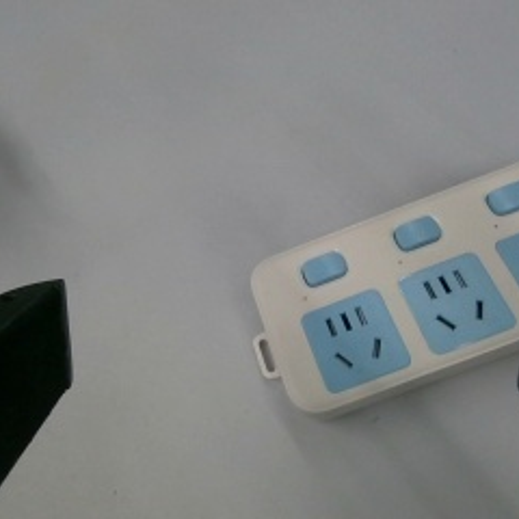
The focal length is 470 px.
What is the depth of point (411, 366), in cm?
17.7
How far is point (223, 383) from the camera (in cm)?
22.0
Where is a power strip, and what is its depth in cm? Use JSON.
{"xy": [394, 301], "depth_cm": 18.9}
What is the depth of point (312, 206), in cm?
24.9
